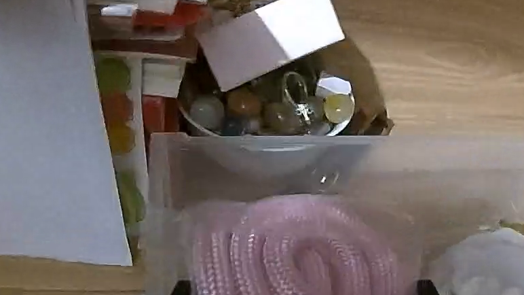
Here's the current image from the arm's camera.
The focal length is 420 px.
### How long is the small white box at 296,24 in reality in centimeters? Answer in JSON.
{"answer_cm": 7.0}

